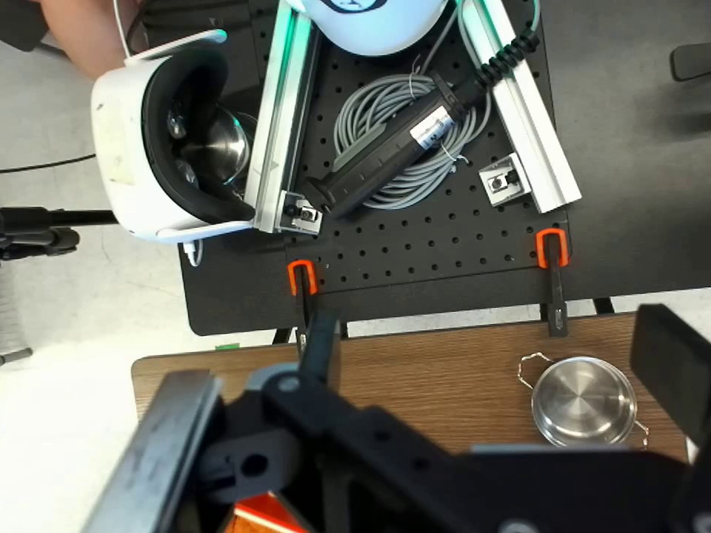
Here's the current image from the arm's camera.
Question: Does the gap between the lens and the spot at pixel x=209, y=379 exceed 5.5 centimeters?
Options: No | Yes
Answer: Yes

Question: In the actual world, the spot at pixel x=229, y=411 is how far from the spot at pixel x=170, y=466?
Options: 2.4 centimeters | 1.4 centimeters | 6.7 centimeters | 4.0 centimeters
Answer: 2.4 centimeters

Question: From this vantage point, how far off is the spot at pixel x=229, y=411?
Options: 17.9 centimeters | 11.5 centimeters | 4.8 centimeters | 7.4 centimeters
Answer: 11.5 centimeters

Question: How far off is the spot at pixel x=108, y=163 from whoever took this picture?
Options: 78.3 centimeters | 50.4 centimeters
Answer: 50.4 centimeters

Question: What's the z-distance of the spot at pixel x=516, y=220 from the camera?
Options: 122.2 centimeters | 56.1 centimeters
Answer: 56.1 centimeters

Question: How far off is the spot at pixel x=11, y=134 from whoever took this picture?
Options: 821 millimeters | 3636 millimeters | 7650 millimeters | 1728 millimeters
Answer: 1728 millimeters

